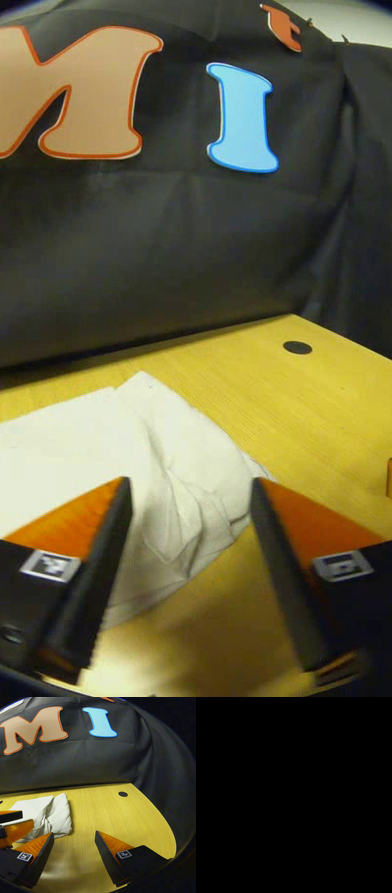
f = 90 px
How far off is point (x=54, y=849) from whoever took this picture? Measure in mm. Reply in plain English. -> Estimated at 183 millimeters.
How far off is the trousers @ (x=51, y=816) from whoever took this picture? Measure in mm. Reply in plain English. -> Estimated at 282 millimeters.
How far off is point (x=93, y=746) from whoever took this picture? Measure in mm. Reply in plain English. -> Estimated at 345 millimeters.
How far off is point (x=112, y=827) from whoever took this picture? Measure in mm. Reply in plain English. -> Estimated at 281 millimeters.
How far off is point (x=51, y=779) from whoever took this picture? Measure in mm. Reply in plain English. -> Estimated at 402 millimeters.
